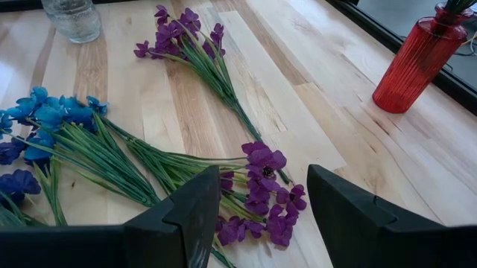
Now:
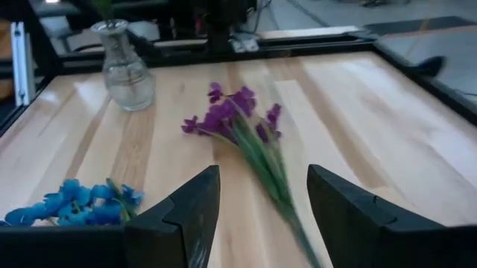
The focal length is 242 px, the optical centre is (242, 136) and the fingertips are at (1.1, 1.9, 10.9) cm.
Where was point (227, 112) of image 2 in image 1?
[175, 30]
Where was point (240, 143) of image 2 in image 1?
[190, 58]
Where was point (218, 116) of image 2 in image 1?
[167, 35]
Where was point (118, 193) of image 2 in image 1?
[85, 105]
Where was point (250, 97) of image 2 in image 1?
[194, 19]
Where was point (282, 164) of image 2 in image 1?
[226, 71]
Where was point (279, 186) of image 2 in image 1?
[224, 88]
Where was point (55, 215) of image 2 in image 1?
[31, 116]
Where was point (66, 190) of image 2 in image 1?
[37, 95]
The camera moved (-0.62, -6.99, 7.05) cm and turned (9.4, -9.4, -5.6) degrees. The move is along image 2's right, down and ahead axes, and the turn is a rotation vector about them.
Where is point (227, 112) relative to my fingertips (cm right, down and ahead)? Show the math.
In image 1: (175, 30)
Lens distortion: small
With the camera's turn undone = (175, 30) rotated by (-9.4, 9.4, 5.6) degrees = (227, 73)
Shift in y = 73 - 112 = -39 px
Pixels from centre = 73 - 136 = -63 px
Depth = (focal length × move down - pixels from centre × move ahead) / shift = (242 × (-6.99) - (-63) × 7.05) / (-39) = (-1691.58 - (-444.15)) / (-39) = -1247.43 / (-39) = 32.0 cm
Right of the camera = (x - centre x) × depth / focal length = (227 - 242) × 32.0 / 242 = -2.0 cm
Down from the camera = (y - centre y) × depth / focal length = (112 - 136) × 32.0 / 242 = -3.2 cm
Offset = (right, down, depth) - fingertips = (-2.0, -3.2, 32.0) - (1.1, 1.9, 10.9) = (-3.1, -5.1, 21.1) cm
Would the fingertips close on that exact spot? no
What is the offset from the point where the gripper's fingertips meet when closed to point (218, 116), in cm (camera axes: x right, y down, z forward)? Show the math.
In image 1: (167, 35)
Lens distortion: small
With the camera's turn undone = (167, 35) rotated by (-9.4, 9.4, 5.6) degrees = (219, 77)
Shift in y = 77 - 116 = -39 px
Pixels from centre = 77 - 136 = -59 px
Depth = (focal length × move down - pixels from centre × move ahead) / shift = (242 × (-6.99) - (-59) × 7.05) / (-39) = (-1691.58 - (-415.95)) / (-39) = -1275.63 / (-39) = 32.7 cm
Right of the camera = (x - centre x) × depth / focal length = (218 - 242) × 32.7 / 242 = -3.2 cm
Down from the camera = (y - centre y) × depth / focal length = (116 - 136) × 32.7 / 242 = -2.7 cm
Offset = (right, down, depth) - fingertips = (-3.2, -2.7, 32.7) - (1.1, 1.9, 10.9) = (-4.3, -4.6, 21.8) cm
Would the fingertips close on that exact spot? no
